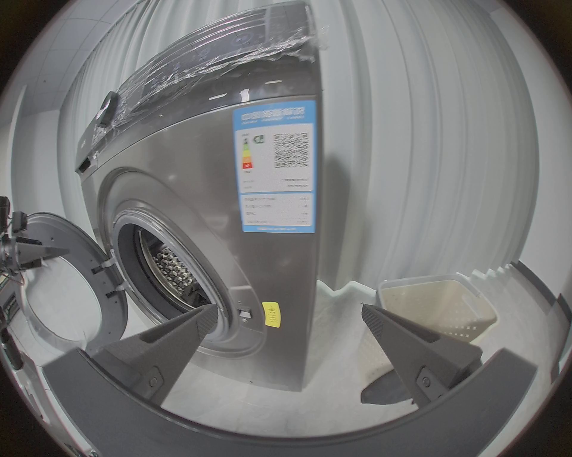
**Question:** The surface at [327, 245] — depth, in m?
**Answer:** 0.778 m.

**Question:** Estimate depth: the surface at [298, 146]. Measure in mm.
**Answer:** 112 mm.

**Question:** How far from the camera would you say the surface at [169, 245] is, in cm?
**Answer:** 18.3 cm.

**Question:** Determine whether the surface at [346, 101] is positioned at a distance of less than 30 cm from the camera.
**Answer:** No.

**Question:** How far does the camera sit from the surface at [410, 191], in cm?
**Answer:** 61.6 cm.

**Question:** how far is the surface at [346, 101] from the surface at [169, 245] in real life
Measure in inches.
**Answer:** 29.1 in.

